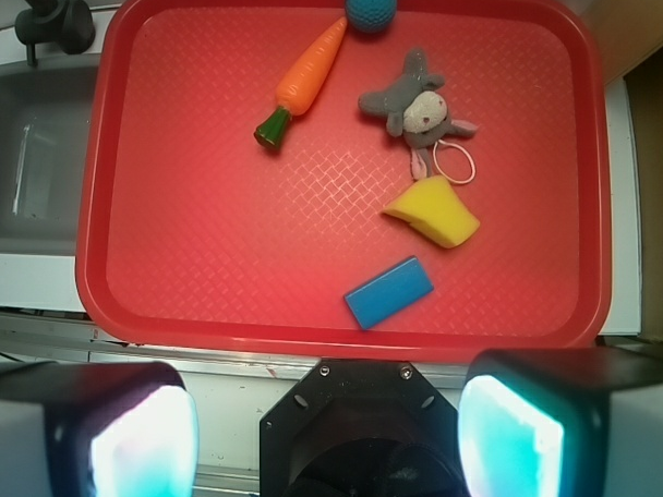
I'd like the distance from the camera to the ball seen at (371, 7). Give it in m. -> 0.269 m
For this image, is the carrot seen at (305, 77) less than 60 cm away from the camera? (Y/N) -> Y
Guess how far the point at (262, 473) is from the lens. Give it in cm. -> 24.7 cm
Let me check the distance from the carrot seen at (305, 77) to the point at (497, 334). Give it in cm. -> 24.4 cm
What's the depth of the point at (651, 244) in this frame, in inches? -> 11.0 in
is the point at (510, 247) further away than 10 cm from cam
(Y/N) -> Y
